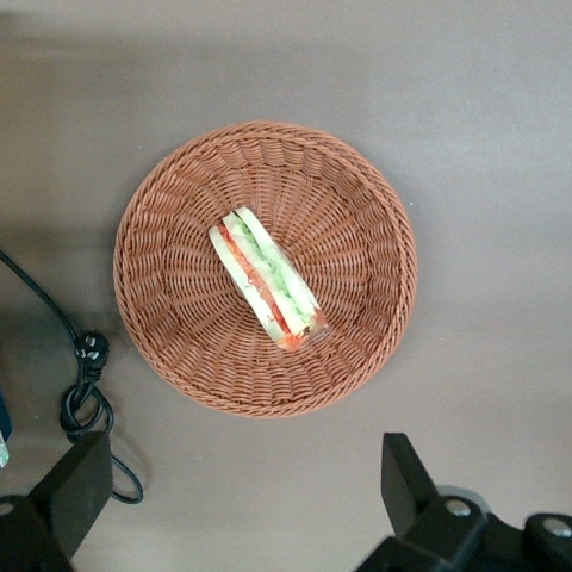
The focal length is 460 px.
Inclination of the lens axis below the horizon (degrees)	76
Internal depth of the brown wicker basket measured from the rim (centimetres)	4.1
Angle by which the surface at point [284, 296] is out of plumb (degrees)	65
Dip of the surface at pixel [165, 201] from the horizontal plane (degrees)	59
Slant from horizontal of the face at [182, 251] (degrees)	4
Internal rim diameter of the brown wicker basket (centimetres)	27.5
